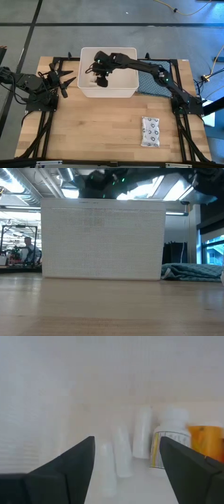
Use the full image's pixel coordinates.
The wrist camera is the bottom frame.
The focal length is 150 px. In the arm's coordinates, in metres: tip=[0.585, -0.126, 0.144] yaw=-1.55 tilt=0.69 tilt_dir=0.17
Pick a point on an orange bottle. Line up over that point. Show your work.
Orange bottle: at (205, 441)
Where the gripper would land: (130, 459)
Gap right in the image ≈ 0.107 m
Gap up in the image ≈ 0.022 m
Image right, in the arm's axes = (cos(yaw), sin(yaw)) = (cos(-1.55), sin(-1.55)) = (0.021, -1.000)
Image up, in the arm's axes = (-sin(yaw), cos(yaw)) = (1.000, 0.021)
Move = gap right × image right + gap up × image up = 0.107 × (0.021, -1.000) + 0.022 × (1.000, 0.021) = (0.024, -0.107) m
Goal = tip + move = (0.585, -0.126) + (0.024, -0.107) = (0.609, -0.233) m
Distance to move = √(0.024² + (-0.107)²) = 0.110 m
Lined up before the move (within 0.02 m)? 0.110 ≥ 0.02, so no
